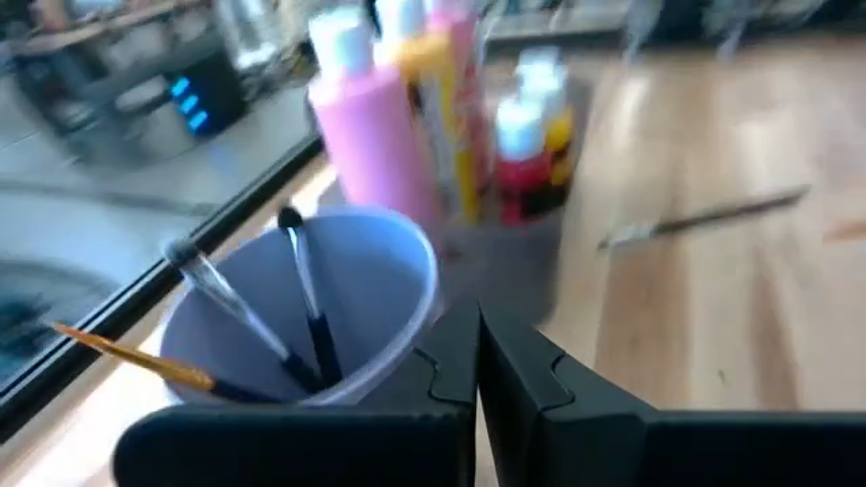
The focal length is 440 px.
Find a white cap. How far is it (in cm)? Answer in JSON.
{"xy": [341, 34], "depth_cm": 19.9}
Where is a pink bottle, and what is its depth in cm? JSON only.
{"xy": [359, 100], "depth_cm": 20.8}
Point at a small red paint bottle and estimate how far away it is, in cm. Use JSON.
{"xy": [524, 164], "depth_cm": 24.4}
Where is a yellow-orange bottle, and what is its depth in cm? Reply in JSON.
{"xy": [413, 48], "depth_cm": 24.6}
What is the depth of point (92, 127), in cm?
292.0
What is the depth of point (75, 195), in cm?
290.3
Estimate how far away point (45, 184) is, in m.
3.158
